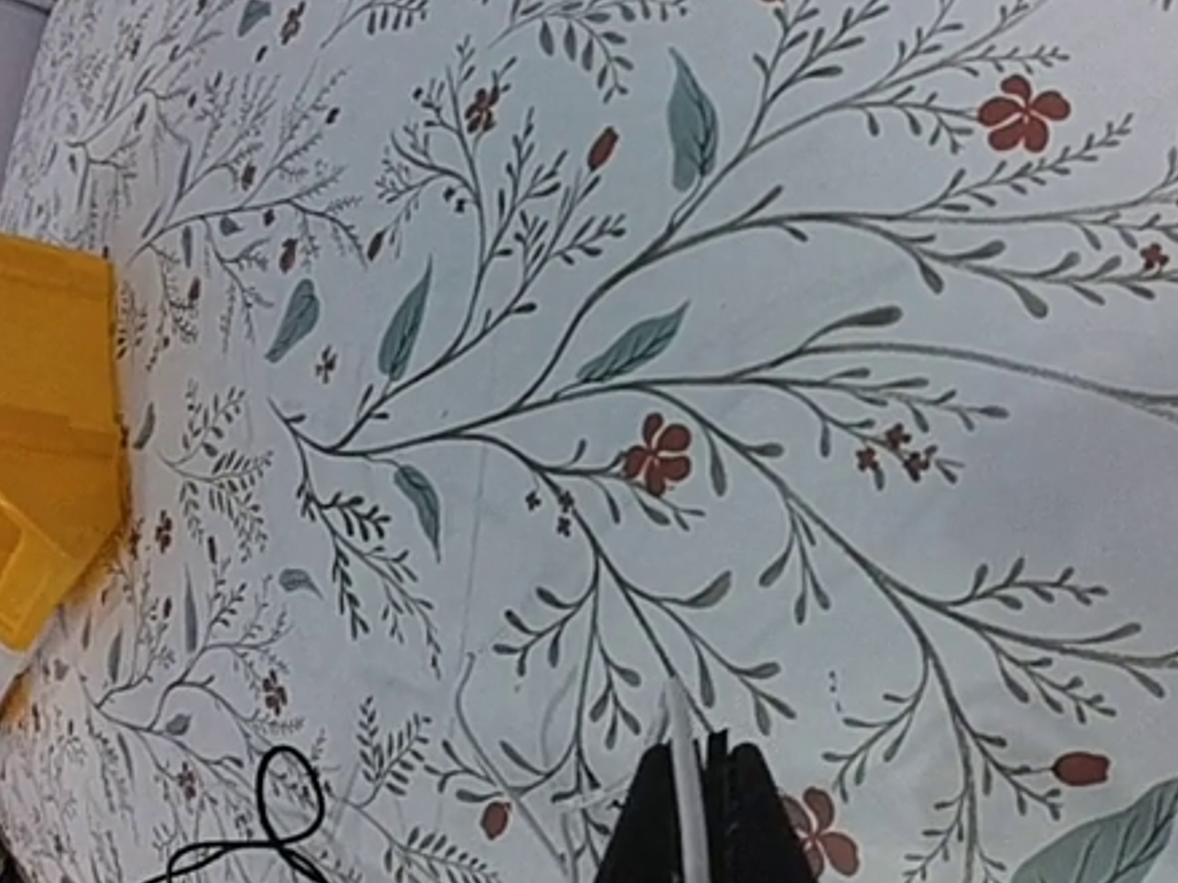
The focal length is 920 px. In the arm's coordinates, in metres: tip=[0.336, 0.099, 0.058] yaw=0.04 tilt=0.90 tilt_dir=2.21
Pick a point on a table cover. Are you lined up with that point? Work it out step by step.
Table cover: at (833, 202)
Where the gripper would land if lowered straight down: (895, 705)
Gap right in the image: about -0.006 m
Gap up in the image: about 0.086 m
Image right, in the arm's axes = (cos(yaw), sin(yaw)) = (cos(0.04), sin(0.04)) = (0.999, 0.040)
Image up, in the arm's axes = (-sin(yaw), cos(yaw)) = (-0.040, 0.999)
Move = gap right * image right + gap up * image up = -0.006 * (0.999, 0.040) + 0.086 * (-0.040, 0.999) = (-0.009, 0.086) m
New position = tip + move = (0.336, 0.099) + (-0.009, 0.086) = (0.327, 0.185) m
Distance to move = sqrt((-0.009)^2 + 0.086^2) = 0.086 m
Lined up (within 0.02 m)? 0.086 >= 0.02, so no
